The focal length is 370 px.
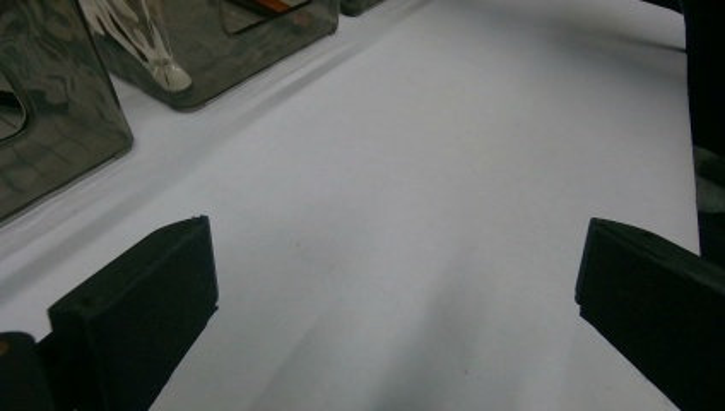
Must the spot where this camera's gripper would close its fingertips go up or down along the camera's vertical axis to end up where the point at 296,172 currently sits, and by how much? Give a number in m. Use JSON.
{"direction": "up", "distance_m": 0.024}

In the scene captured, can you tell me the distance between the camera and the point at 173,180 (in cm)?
17.1

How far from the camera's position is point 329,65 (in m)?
0.253

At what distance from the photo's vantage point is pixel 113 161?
172mm

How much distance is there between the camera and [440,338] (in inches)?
5.43

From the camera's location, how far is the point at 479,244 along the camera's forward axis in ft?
0.558

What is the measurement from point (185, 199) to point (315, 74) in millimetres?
124

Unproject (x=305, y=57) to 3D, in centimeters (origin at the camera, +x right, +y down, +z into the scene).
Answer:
(-4.0, -10.2, 25.6)

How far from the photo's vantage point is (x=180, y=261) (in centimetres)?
7.1

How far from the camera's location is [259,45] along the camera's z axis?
220 mm

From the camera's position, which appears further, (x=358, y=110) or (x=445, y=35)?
(x=445, y=35)

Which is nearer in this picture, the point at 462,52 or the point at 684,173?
the point at 684,173

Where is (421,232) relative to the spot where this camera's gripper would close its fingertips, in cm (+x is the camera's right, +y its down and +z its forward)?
(1.7, 0.5, 5.7)

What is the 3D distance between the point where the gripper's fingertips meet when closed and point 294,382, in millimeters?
61

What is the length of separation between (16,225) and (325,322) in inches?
5.04

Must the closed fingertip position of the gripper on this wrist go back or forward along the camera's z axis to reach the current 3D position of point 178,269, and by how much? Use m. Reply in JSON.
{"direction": "back", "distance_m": 0.044}

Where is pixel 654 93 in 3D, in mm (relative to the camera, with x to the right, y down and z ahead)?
(231, -89, 292)

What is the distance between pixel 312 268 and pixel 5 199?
119mm

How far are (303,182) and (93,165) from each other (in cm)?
9.4

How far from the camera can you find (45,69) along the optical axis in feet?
0.432

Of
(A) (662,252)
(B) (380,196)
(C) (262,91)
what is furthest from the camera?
(C) (262,91)

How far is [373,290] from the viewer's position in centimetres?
14.8

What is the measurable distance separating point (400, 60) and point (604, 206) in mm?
164

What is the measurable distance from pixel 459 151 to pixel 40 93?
189 millimetres

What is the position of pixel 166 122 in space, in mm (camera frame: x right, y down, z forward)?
(-104, -44, 195)

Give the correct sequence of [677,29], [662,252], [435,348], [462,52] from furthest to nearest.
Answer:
[677,29]
[462,52]
[435,348]
[662,252]

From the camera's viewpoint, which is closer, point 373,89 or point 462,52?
point 373,89
